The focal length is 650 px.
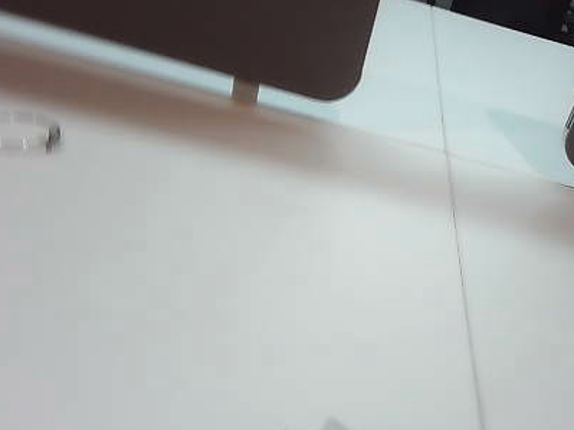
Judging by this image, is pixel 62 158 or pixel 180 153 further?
pixel 180 153

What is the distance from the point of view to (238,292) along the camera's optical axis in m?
0.38

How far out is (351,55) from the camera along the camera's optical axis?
57.5 centimetres

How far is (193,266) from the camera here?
0.40m

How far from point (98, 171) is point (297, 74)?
0.21 m

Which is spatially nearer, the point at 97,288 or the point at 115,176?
the point at 97,288

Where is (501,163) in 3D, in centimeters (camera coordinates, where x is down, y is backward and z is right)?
(-5.2, -63.2, 21.3)

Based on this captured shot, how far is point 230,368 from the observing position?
12.92 inches

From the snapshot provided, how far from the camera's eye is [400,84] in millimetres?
785

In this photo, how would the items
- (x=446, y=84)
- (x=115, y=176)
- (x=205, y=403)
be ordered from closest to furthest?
(x=205, y=403) < (x=115, y=176) < (x=446, y=84)

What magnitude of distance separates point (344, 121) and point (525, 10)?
2303mm

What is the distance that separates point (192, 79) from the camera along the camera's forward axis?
25.74 inches

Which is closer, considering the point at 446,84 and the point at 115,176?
the point at 115,176

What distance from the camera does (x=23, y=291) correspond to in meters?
0.35

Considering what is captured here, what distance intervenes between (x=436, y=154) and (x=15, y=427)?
44.6 centimetres

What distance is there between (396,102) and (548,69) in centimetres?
42.2

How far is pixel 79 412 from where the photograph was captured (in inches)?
11.52

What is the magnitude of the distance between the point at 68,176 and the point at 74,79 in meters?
0.17

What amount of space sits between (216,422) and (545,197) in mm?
403

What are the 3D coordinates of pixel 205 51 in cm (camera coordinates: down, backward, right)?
(-14.5, -59.5, -7.1)

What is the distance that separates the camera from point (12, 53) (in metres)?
0.62

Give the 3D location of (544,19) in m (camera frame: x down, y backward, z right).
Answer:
(-0.803, -2.596, 1.051)

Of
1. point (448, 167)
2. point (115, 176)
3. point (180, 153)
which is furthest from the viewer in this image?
point (448, 167)
